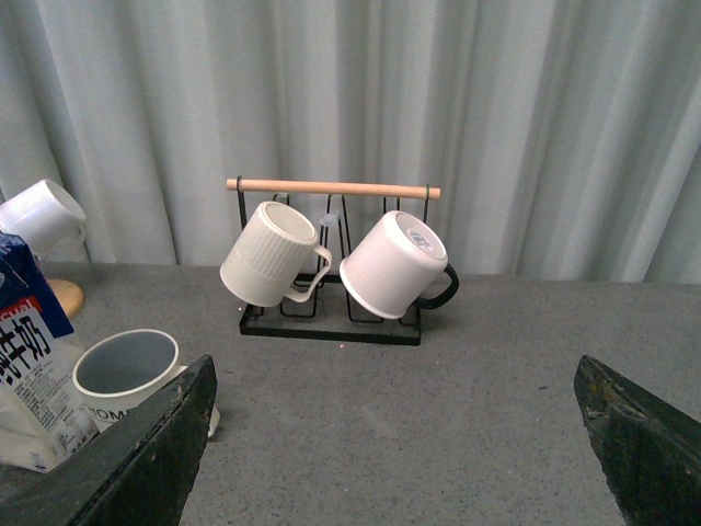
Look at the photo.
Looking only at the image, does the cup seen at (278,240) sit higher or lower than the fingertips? The cup seen at (278,240) is higher in the image.
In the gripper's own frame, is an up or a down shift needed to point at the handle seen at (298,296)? Shift down.
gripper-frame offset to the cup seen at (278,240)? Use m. Move the gripper 0.085 meters left, 0.134 meters down and 0.334 meters forward.
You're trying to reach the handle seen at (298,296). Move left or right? I'm going with left.
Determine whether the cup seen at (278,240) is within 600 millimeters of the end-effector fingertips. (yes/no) Yes
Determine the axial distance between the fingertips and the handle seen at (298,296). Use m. Around 0.361 meters forward.
